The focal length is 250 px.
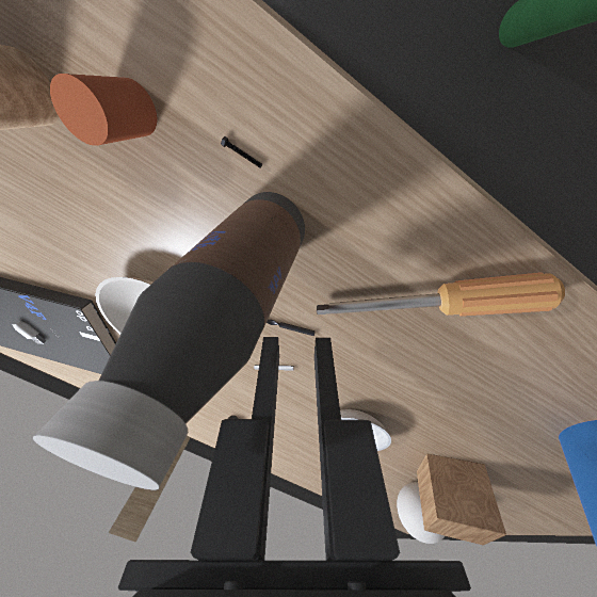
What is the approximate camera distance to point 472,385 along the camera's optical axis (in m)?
0.219

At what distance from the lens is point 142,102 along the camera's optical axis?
0.418ft

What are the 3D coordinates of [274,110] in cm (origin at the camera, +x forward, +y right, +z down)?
(12.4, -1.2, -9.4)

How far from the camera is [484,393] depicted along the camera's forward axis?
222 millimetres

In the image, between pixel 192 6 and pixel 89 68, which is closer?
pixel 192 6

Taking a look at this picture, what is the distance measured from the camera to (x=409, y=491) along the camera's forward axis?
1.165 ft

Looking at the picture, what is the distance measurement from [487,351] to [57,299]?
0.405m

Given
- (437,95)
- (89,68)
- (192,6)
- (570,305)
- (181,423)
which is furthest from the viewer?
(437,95)

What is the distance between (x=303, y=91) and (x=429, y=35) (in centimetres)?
92.4

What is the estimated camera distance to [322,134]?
127 millimetres

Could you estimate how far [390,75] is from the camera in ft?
2.472

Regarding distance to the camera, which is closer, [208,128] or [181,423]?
[181,423]

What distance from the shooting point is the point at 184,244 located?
19.0 centimetres

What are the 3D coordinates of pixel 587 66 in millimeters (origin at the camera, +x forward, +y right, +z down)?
(662, 773, -619)

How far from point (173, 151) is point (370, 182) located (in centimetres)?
11.7

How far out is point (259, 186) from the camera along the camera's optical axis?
0.491ft

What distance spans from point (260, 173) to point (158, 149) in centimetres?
6.4
